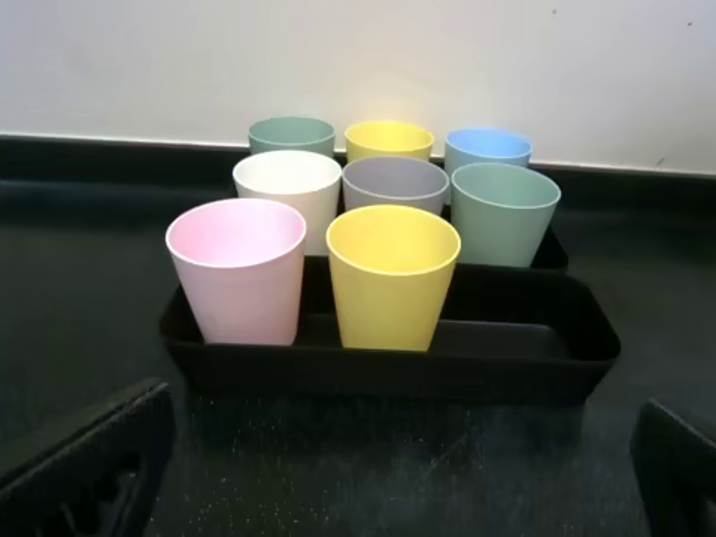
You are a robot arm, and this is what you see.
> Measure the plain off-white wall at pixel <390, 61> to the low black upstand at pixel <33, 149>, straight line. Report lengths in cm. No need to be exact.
38
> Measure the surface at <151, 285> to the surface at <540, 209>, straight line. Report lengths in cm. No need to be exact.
30
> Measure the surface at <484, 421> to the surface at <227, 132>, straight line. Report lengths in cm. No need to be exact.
39
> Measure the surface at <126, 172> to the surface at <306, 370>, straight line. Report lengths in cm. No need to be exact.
37
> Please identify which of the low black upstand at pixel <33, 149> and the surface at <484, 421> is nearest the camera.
surface at <484, 421>
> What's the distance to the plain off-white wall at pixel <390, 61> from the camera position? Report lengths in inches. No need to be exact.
18
